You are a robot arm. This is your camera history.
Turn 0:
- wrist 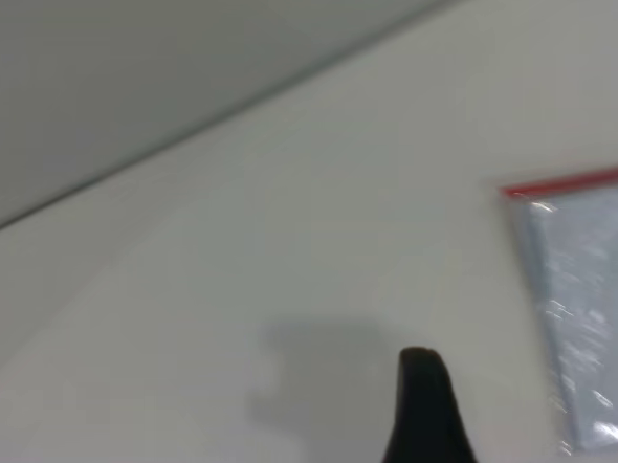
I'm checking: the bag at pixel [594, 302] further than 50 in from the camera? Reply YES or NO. NO
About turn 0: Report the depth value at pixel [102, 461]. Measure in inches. 23.2
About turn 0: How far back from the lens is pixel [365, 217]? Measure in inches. 24.0
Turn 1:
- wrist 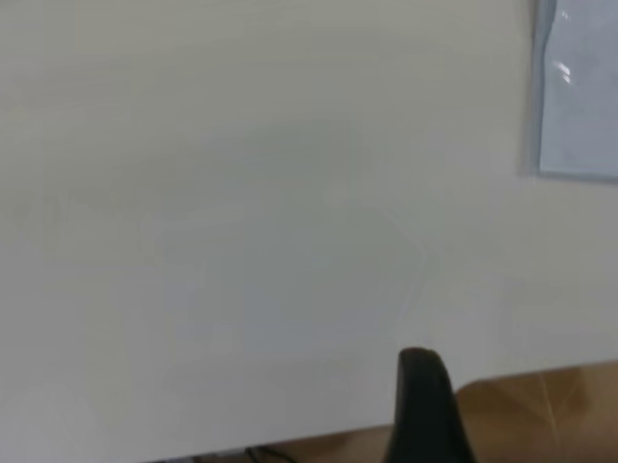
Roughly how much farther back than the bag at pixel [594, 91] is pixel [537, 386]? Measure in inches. 28.5
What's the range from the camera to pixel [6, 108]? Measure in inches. 24.4
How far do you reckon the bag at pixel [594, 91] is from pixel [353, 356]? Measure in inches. 12.8
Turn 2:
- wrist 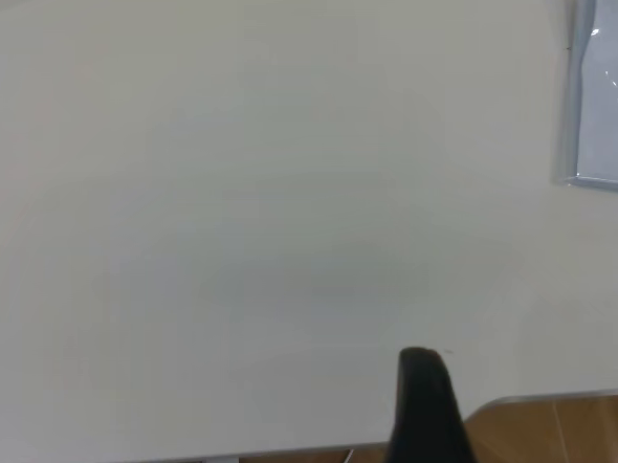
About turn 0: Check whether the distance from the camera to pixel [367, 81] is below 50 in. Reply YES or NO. YES
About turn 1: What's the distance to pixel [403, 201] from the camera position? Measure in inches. 22.5
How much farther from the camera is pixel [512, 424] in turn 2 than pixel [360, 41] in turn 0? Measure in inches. 26.1
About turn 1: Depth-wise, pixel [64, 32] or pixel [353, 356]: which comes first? pixel [353, 356]
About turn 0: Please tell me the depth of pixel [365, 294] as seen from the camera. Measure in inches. 23.4
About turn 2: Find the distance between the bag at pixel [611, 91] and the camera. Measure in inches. 22.1
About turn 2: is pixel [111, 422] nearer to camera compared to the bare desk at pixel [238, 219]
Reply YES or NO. YES
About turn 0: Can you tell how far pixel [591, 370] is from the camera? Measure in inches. 21.9
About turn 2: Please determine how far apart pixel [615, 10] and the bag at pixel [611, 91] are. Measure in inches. 3.7
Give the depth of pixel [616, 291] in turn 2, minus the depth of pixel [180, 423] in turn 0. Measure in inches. -3.9
